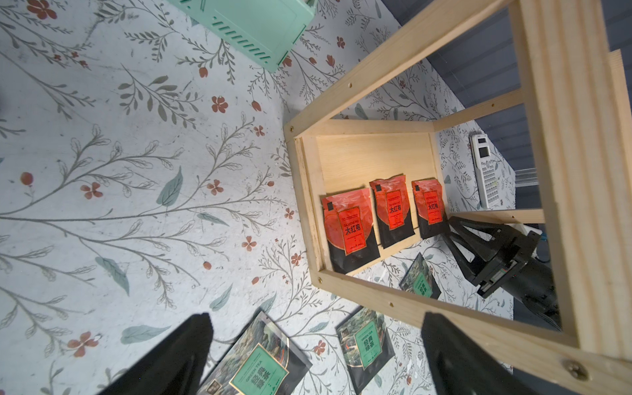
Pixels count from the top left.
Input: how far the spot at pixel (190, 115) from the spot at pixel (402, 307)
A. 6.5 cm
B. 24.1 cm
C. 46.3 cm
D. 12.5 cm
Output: B. 24.1 cm
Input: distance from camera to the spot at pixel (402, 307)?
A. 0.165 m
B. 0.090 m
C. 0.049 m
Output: A. 0.165 m
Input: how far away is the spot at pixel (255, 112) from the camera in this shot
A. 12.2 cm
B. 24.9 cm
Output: B. 24.9 cm
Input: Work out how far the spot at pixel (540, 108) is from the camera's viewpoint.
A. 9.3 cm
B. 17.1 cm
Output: A. 9.3 cm
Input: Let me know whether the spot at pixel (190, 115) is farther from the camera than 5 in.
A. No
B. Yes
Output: B. Yes
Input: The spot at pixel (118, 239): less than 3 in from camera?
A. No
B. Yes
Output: A. No
